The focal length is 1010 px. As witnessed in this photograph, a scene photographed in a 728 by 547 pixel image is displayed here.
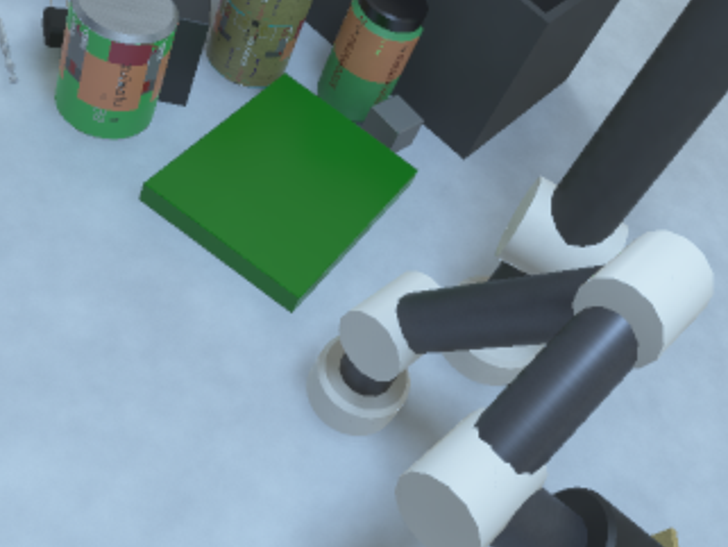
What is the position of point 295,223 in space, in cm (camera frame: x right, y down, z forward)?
(-5.2, -3.8, 78.2)

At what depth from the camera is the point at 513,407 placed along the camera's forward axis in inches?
19.20

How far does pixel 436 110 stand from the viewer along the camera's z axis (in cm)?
90.9

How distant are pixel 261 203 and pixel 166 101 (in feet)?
0.43

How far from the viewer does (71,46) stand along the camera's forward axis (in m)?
0.73

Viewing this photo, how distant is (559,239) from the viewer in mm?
668

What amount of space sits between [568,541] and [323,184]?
1.294ft

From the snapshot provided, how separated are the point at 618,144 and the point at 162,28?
0.33 m

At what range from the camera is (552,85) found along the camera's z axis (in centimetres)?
99.9

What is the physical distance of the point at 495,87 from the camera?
85.5 centimetres

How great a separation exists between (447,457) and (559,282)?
0.12 m

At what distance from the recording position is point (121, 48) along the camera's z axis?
717mm

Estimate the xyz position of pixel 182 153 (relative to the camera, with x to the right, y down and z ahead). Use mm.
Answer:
(-138, -92, 785)

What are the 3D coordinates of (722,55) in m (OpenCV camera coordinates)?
(0.200, -0.121, 0.546)

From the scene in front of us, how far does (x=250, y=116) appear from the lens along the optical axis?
2.726 feet

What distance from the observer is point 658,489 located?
2.551 ft
